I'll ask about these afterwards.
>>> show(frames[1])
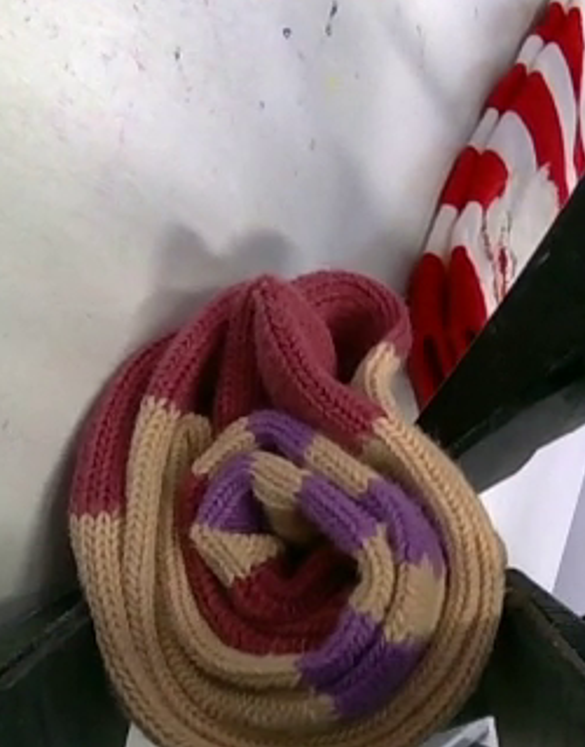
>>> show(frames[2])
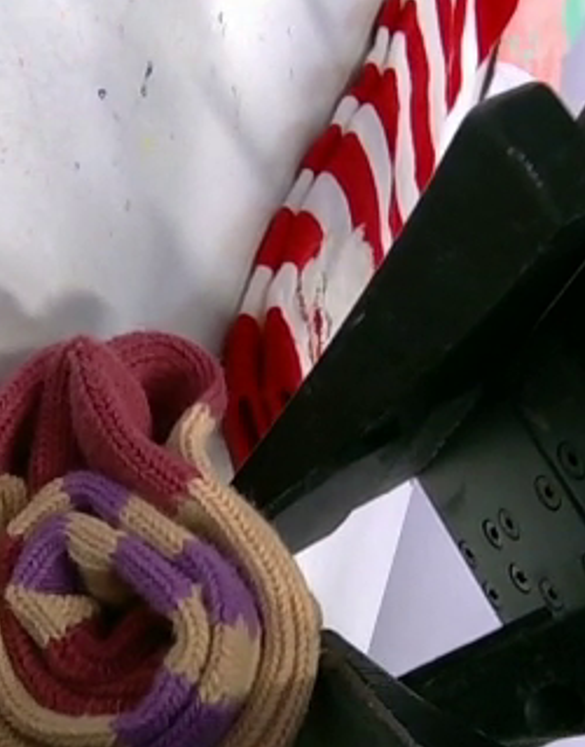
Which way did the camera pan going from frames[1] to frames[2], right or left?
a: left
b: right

b

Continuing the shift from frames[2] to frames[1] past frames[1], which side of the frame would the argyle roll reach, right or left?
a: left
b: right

b

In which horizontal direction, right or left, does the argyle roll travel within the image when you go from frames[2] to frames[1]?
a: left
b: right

b

